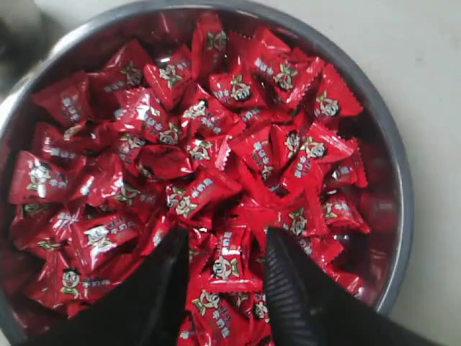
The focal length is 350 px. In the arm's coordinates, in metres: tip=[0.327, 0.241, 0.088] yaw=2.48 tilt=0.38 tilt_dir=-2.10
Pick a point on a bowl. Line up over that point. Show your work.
Bowl: at (381, 216)
Spot straight below the gripper: (232, 216)
Error right in the picture ≈ 0.082 m
Error up in the picture ≈ 0.003 m
Picture right, in the arm's axes = (cos(yaw), sin(yaw)) = (cos(2.48), sin(2.48)) = (-0.789, 0.614)
Picture up, in the arm's axes = (-sin(yaw), cos(yaw)) = (-0.614, -0.789)
Move = error right × picture right + error up × picture up = 0.082 × (-0.789, 0.614) + 0.003 × (-0.614, -0.789) = (-0.067, 0.048) m
Goal = tip + move = (0.327, 0.241) + (-0.067, 0.048) = (0.260, 0.289) m
Distance to move = √((-0.067)² + 0.048²) = 0.082 m
Lined up to begin with (within 0.02 m)? 0.082 ≥ 0.02, so no
